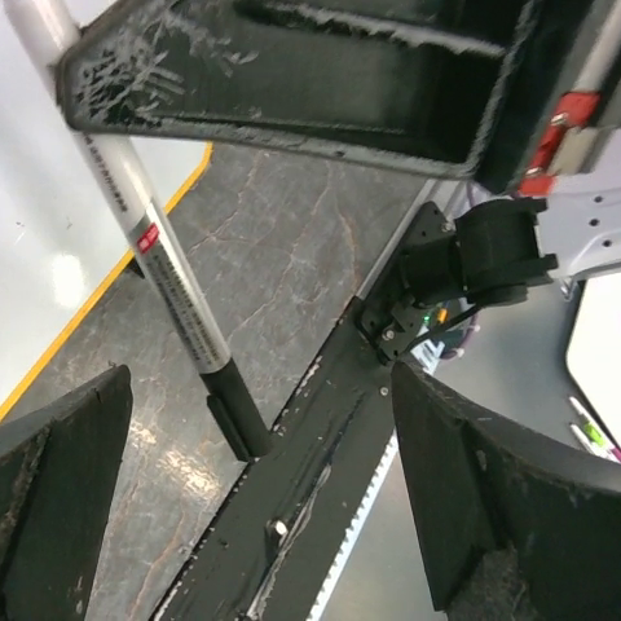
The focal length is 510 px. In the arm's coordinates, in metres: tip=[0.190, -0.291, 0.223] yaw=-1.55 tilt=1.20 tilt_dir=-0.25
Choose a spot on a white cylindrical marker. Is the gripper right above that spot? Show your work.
White cylindrical marker: pixel (47, 31)
Going straight down, the gripper lands at: (69, 411)
Offset right in the image ≈ -0.073 m
Offset up in the image ≈ 0.051 m
Image right, in the arm's axes = (cos(yaw), sin(yaw)) = (cos(-1.55), sin(-1.55)) = (0.021, -1.000)
Image up, in the arm's axes = (-sin(yaw), cos(yaw)) = (1.000, 0.021)
Move = offset right * image right + offset up * image up = -0.073 * (0.021, -1.000) + 0.051 * (1.000, 0.021) = (0.049, 0.074) m
Target = tip + move = (0.190, -0.291) + (0.049, 0.074) = (0.239, -0.217) m
Length of the move = sqrt(0.049^2 + 0.074^2) = 0.089 m
Lined up (within 0.02 m)? 0.089 >= 0.02, so no
